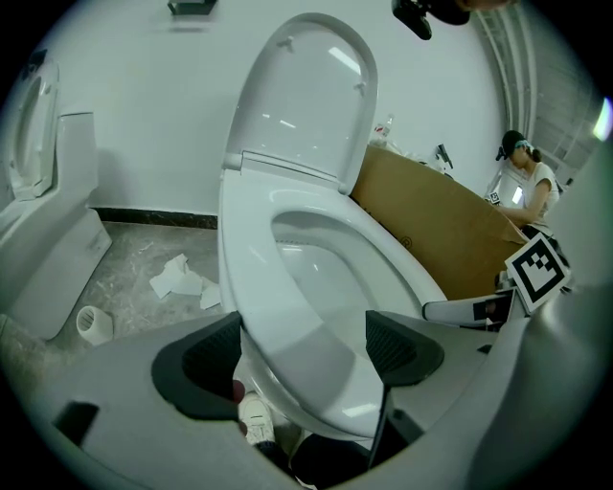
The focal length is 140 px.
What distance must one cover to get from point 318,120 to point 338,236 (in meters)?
0.339

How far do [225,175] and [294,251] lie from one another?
26.9 cm

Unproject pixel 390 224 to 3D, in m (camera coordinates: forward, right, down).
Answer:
(0.361, 0.230, -0.053)

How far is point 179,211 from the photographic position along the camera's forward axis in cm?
59.6

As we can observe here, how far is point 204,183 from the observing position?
1.857 ft

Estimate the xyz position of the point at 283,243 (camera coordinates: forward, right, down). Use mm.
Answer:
(403, -65, 0)

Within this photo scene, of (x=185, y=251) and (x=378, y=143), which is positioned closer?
(x=378, y=143)

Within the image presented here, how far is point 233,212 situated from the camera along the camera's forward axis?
0.133 metres

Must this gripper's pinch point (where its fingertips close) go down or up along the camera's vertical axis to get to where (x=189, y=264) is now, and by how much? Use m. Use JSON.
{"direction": "down", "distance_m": 0.041}

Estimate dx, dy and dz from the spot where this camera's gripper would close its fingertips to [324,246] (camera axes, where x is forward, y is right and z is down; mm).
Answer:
(317, 46, -45)

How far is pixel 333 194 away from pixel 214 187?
1.844ft

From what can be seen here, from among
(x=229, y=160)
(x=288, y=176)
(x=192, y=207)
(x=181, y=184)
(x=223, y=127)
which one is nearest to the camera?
(x=229, y=160)

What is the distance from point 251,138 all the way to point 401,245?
45.1 centimetres

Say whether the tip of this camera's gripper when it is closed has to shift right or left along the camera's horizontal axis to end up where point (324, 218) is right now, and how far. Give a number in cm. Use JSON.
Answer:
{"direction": "right", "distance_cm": 3.5}

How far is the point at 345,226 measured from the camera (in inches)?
13.46

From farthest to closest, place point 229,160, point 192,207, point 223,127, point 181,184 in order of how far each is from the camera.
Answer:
point 192,207, point 181,184, point 223,127, point 229,160

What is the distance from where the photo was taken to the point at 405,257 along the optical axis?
266 millimetres

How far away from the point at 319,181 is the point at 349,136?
189 mm

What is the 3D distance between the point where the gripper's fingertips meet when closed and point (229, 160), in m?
0.348

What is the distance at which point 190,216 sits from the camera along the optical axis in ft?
2.099

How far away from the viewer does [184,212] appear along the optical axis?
61.5 centimetres

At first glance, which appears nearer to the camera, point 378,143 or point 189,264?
point 378,143

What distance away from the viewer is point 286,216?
0.305 meters

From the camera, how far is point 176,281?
0.468 metres

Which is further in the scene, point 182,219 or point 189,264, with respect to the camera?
point 182,219

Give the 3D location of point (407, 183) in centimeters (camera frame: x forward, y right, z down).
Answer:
(32.0, 26.7, -15.9)

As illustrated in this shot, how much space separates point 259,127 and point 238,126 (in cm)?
5.0
